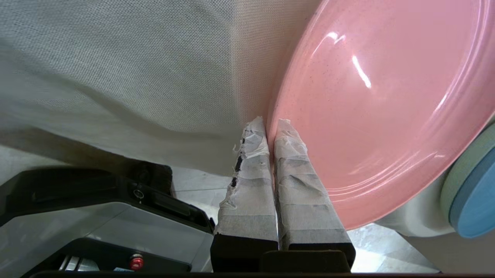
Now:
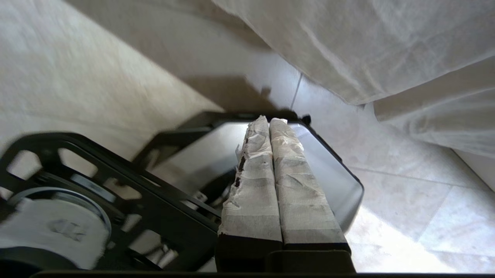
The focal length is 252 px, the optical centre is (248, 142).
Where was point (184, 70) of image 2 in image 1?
out of view
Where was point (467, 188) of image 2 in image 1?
hidden
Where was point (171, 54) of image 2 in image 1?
out of view
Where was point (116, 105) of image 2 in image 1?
out of view
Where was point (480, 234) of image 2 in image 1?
hidden
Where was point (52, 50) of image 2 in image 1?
out of view
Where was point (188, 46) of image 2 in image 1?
out of view
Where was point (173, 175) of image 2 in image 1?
out of view
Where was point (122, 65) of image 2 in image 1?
out of view
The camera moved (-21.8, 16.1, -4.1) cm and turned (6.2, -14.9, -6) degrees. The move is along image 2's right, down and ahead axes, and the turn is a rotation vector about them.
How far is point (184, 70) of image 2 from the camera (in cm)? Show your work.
Match in image 1: out of view, so can't triangulate
Depth by eye: about 64.7 cm
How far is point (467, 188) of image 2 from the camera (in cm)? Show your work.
Match in image 1: hidden, so can't triangulate
Depth by eye: about 93.4 cm
